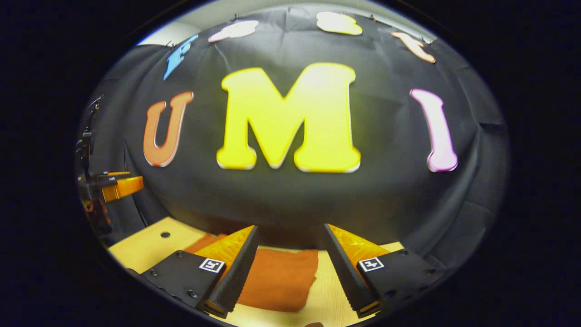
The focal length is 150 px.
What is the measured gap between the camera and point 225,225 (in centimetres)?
41.1

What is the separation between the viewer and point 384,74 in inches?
10.64

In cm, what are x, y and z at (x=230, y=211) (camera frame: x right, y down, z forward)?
(-17.7, 14.5, 37.6)

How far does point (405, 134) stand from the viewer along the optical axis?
0.894 ft

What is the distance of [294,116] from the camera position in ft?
0.99

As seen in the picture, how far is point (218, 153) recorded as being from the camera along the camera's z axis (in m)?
0.34

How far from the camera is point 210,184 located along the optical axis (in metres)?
0.36

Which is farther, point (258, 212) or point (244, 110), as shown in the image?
point (258, 212)

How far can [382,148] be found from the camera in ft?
0.94

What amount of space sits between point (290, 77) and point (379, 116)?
240mm

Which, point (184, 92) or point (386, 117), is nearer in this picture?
point (386, 117)

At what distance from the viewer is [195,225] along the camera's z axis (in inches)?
18.54

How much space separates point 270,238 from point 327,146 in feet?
1.17

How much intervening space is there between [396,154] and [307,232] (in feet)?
1.08

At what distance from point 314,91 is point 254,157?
0.22 meters

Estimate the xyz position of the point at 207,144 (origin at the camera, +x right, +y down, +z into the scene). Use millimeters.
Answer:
(-231, -71, 348)

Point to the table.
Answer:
(150, 247)
